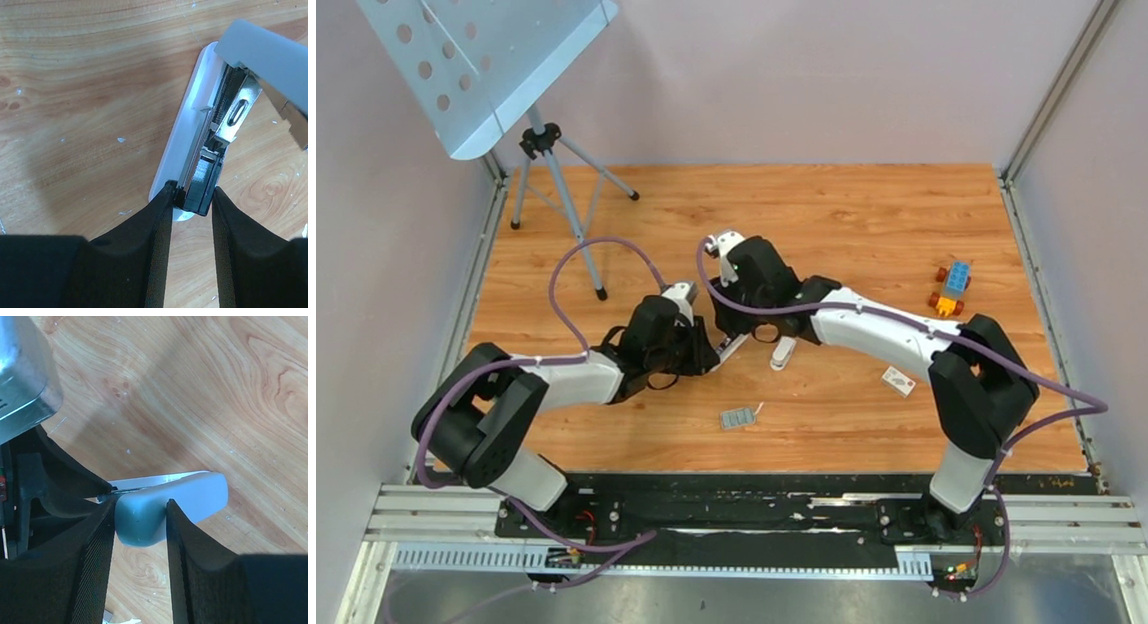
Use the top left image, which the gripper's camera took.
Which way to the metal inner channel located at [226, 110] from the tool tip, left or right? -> Right
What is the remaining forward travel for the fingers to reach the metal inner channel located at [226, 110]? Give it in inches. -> 0.8 inches
